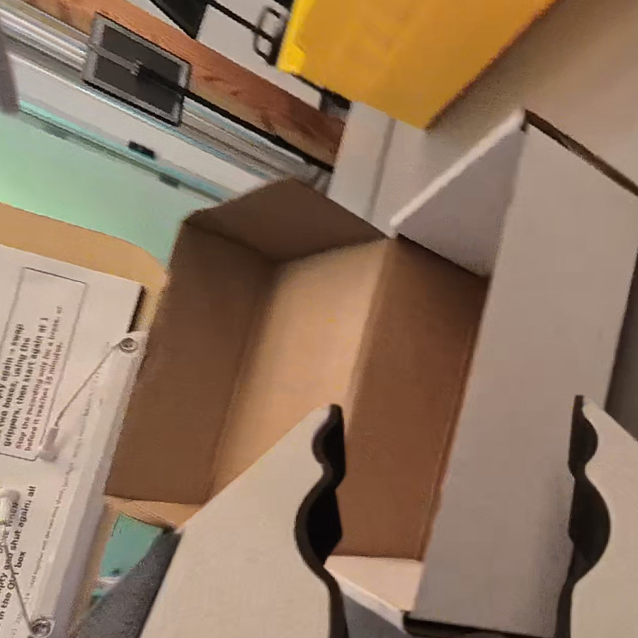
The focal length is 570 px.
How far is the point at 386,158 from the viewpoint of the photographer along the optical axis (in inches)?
20.74

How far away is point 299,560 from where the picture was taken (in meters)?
0.083

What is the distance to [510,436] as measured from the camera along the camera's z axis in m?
0.155

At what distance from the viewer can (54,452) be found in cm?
42.3

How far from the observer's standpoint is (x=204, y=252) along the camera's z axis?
346 millimetres

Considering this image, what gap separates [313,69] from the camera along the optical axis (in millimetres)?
427

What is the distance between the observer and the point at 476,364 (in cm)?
15.6

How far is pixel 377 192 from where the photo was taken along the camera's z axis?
0.522 meters
